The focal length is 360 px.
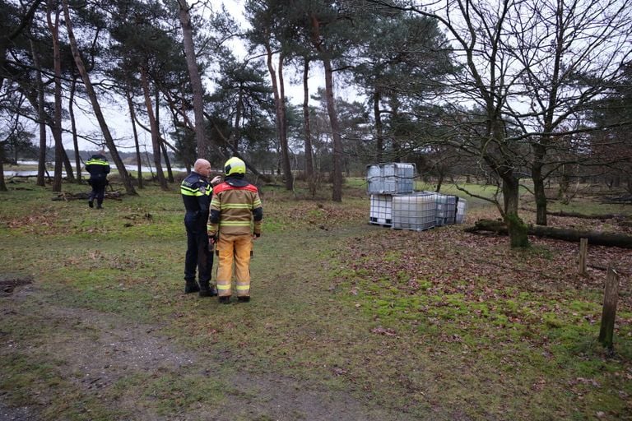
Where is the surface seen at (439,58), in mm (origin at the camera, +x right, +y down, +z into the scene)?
(2733, -3373, 8039)

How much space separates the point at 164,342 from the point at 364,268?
4232 mm

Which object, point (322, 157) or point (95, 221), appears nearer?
point (95, 221)

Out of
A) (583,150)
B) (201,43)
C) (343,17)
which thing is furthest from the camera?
(201,43)

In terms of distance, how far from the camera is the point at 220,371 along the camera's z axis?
3.42 m

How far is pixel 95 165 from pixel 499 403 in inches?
508

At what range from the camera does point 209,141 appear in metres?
22.8

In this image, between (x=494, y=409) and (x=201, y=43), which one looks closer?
(x=494, y=409)

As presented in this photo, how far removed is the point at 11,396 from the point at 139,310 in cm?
196

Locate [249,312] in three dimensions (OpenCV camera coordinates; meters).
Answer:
(-0.89, 1.37, 4.84)

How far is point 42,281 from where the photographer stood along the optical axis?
19.0 feet

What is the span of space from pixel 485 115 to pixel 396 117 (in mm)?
3415

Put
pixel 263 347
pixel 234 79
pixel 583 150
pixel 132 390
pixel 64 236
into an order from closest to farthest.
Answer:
pixel 132 390 < pixel 263 347 < pixel 583 150 < pixel 64 236 < pixel 234 79

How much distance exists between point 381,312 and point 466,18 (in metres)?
6.67

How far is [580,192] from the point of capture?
75.4 ft

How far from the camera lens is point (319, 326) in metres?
4.54

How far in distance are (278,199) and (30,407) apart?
15.9m

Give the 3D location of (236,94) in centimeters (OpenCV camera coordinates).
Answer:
(-554, -813, 2525)

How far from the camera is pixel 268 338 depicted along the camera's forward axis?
4137 mm

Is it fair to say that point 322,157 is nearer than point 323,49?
No

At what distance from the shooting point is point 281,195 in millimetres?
20359

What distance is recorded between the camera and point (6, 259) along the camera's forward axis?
7.02m

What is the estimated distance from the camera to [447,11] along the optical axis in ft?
26.0
